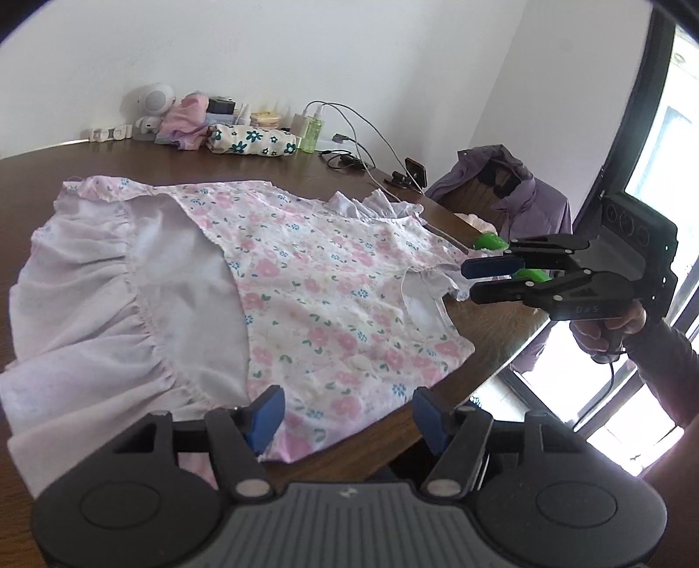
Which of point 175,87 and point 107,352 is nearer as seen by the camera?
point 107,352

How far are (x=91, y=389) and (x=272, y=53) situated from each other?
2.762ft

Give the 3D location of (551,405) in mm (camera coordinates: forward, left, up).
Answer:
(1315, -987, -438)

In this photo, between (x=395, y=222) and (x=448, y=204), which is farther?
(x=448, y=204)

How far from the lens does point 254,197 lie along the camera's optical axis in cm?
36.2

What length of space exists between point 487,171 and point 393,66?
483mm

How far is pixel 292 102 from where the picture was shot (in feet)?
2.424

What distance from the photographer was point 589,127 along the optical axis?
866 mm

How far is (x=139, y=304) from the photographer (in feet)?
0.608

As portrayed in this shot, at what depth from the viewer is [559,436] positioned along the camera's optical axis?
7.1cm

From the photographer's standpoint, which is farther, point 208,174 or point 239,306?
point 208,174

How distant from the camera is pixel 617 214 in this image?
0.680 feet

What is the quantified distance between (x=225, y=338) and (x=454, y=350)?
0.191m

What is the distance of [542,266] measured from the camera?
274mm

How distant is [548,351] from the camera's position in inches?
51.51

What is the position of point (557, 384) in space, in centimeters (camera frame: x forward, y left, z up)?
(129.8, -100.1, -33.3)

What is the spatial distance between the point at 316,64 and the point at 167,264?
0.792 metres

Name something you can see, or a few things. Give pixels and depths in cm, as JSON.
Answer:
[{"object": "purple jacket", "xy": [516, 192], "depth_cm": 87.1}, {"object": "green bottle", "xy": [313, 131], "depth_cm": 70.5}, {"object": "floral pouch", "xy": [249, 139], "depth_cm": 53.3}, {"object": "pink floral dress", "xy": [328, 285], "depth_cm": 28.6}, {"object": "dark wooden table", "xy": [175, 161], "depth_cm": 44.4}, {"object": "phone", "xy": [415, 171], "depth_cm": 72.1}]
